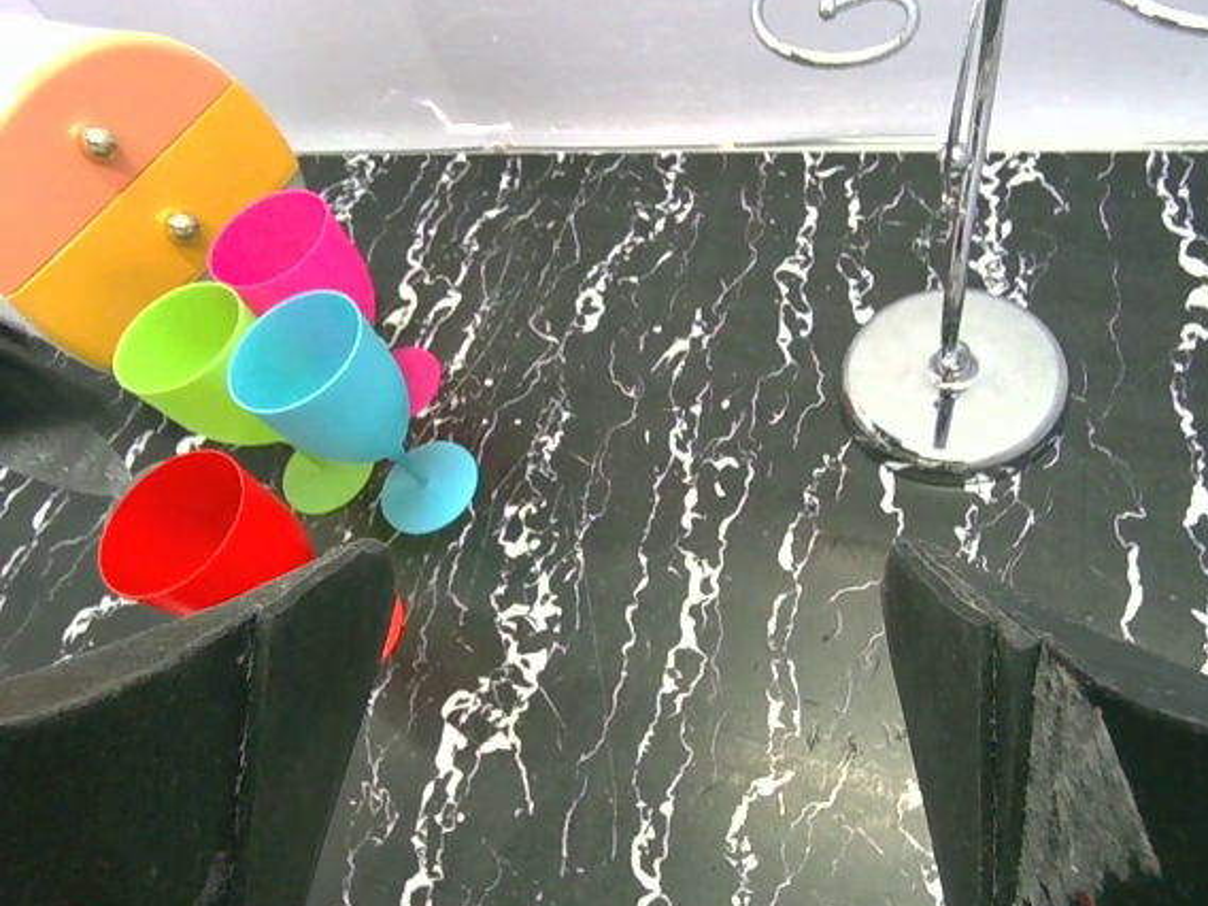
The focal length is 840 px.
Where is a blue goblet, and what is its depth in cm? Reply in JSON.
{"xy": [356, 420], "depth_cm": 47.6}
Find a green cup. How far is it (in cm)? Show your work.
Location: (173, 356)
Opposite edges: (170, 292), (204, 435)
Apparent span = sqrt((204 - 170)^2 + (435 - 292)^2) = 147 px
True span ≈ 9.0 cm
Depth = focal length * true span / apparent span = 840 * 9.0 / 147 = 51.4 cm
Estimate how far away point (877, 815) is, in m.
0.438
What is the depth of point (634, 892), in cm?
44.3
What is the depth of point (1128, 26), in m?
0.590
